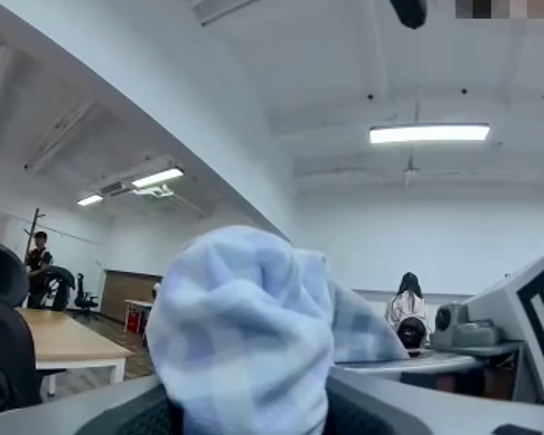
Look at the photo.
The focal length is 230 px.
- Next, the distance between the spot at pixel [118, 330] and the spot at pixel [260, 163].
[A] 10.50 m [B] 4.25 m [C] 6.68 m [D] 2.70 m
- B
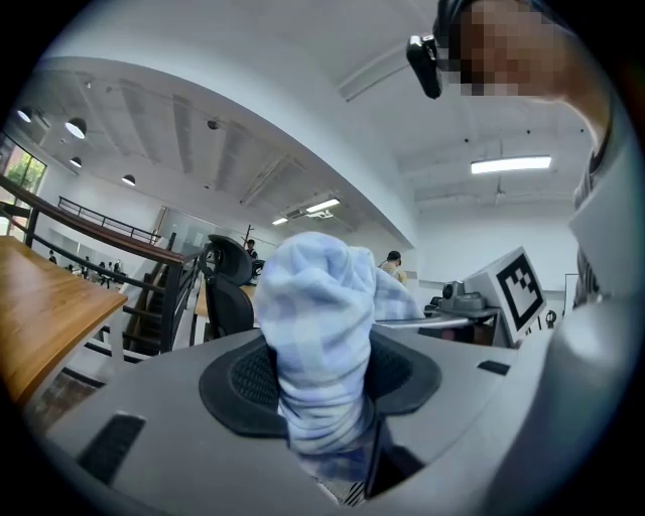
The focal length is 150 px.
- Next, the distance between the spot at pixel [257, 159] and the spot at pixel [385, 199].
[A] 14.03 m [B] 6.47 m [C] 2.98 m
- C
